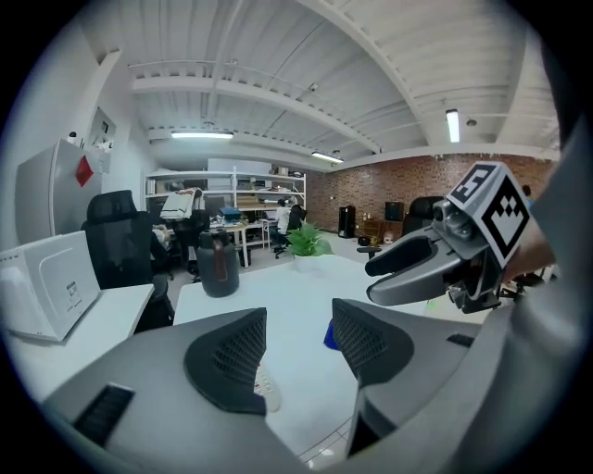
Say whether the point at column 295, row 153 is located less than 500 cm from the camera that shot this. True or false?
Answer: true
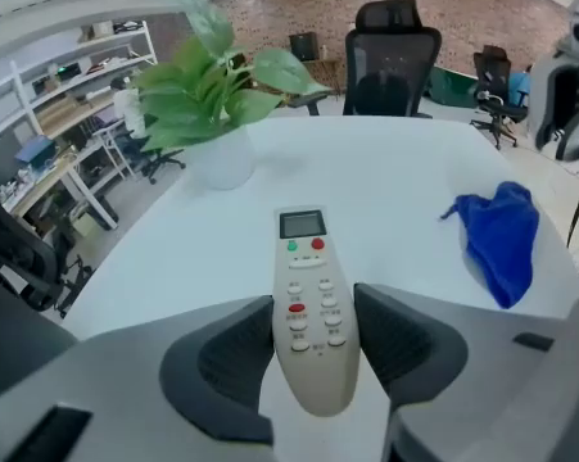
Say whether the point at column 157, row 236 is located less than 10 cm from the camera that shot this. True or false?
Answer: false
